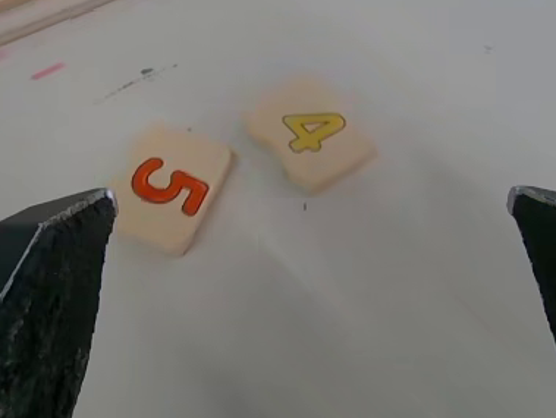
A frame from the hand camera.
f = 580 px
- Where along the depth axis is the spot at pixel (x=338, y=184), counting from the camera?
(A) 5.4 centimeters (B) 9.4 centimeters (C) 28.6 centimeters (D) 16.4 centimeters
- (D)
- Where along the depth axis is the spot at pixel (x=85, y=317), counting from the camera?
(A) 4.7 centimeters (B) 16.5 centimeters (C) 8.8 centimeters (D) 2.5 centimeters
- (C)
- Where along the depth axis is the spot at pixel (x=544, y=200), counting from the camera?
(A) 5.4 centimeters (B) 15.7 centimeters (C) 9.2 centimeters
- (C)
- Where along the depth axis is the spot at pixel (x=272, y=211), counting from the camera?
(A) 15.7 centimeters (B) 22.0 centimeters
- (A)
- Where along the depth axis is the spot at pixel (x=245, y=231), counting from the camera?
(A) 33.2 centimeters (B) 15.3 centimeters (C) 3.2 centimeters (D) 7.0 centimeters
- (B)
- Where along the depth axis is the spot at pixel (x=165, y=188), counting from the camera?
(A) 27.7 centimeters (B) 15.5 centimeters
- (B)
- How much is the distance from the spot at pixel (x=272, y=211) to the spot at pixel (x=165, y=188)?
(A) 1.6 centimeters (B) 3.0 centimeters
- (B)
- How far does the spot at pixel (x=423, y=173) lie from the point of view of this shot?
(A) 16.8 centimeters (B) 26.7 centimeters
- (A)
